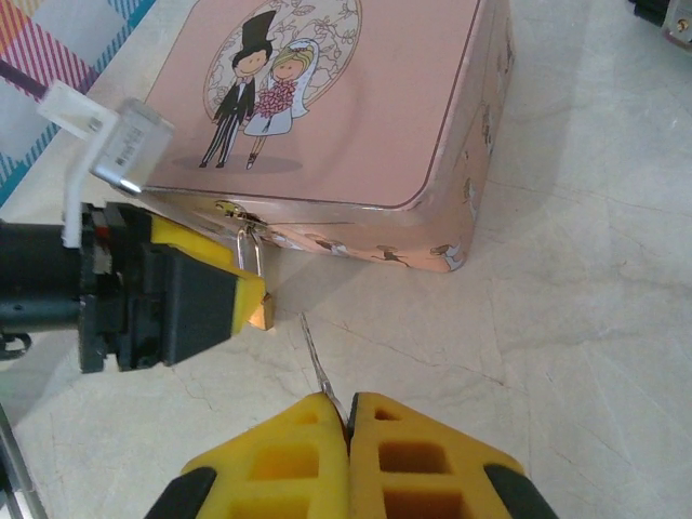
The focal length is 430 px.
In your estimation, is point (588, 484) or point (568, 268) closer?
point (588, 484)

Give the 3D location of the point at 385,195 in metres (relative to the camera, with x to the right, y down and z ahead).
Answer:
(0.020, -0.030, 0.191)

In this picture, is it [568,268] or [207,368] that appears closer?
[568,268]

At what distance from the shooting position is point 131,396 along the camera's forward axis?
0.334m

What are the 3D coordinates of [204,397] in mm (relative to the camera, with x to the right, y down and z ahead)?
(-97, 97, 302)

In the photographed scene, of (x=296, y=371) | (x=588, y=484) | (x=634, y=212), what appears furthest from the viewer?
(x=296, y=371)

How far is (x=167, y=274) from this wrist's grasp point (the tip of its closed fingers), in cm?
14.6

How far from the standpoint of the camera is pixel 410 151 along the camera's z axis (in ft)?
0.635

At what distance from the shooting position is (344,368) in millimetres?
263

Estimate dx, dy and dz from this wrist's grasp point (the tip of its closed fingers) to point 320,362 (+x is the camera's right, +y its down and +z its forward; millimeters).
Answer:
(-14, 30, 179)

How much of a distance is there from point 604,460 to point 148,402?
29.9 centimetres

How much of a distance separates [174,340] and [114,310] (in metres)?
0.032

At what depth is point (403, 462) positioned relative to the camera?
0.237 ft

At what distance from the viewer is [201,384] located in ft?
1.009

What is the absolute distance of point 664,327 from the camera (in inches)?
7.84

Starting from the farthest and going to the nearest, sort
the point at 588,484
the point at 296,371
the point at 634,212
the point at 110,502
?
1. the point at 110,502
2. the point at 296,371
3. the point at 634,212
4. the point at 588,484

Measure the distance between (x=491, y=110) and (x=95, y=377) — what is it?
370mm

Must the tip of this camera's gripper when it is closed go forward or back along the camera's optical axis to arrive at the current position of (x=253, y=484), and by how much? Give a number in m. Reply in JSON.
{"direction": "back", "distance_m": 0.034}

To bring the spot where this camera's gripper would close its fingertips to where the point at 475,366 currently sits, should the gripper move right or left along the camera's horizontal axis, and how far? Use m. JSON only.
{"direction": "right", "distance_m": 0.071}

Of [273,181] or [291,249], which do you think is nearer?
[273,181]

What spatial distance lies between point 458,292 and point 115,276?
0.611ft

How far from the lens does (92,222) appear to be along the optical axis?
0.228m

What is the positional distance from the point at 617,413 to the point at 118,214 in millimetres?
277

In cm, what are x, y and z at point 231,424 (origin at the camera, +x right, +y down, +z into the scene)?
(-7.3, 11.0, 28.4)

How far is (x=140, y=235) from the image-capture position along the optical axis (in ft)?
0.852

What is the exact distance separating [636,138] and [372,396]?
0.237m

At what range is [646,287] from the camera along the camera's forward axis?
8.21 inches
